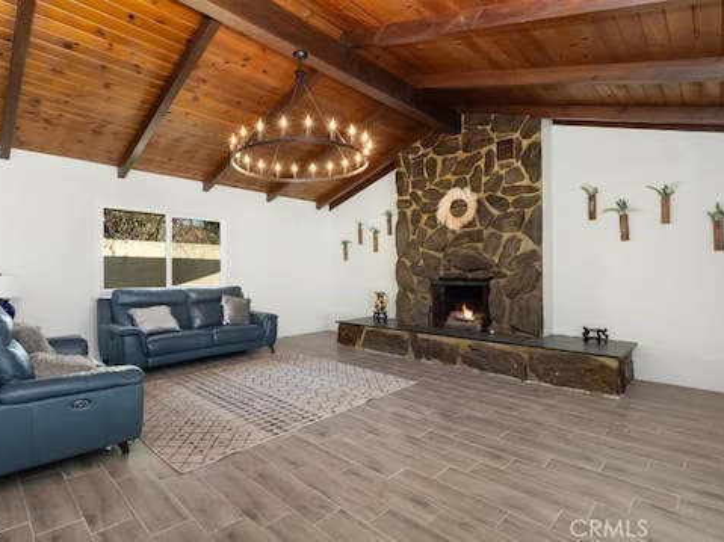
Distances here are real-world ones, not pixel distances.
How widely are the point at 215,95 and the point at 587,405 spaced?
5042mm

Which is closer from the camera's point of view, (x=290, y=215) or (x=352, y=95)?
(x=352, y=95)

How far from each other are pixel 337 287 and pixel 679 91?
5664 millimetres

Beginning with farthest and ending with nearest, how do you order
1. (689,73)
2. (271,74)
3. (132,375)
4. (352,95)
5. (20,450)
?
1. (352,95)
2. (271,74)
3. (689,73)
4. (132,375)
5. (20,450)

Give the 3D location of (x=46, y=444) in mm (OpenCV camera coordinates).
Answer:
(-1918, 1056, 2240)

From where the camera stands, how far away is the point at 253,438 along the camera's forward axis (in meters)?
2.99

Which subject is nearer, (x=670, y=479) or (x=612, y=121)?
(x=670, y=479)

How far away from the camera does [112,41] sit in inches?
136

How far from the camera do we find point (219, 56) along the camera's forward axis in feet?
13.2

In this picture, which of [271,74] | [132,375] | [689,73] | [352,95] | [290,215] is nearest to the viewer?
[132,375]

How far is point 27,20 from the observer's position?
2882mm

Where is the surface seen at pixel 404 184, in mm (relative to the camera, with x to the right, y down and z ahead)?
(642, -1394, 6671)

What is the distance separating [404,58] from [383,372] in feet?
11.6

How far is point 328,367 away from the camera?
519 centimetres

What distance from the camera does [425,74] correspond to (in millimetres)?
4730

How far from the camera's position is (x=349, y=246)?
26.1 ft

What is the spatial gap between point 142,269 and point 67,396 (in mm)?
3900

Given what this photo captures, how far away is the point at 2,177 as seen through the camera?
4365mm

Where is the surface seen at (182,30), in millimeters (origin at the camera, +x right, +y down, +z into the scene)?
(-1674, -2222, 3565)

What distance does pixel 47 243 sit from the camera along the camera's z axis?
472cm

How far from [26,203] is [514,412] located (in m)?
5.90

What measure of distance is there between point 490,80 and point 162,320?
472cm

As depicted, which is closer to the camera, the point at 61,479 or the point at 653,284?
the point at 61,479
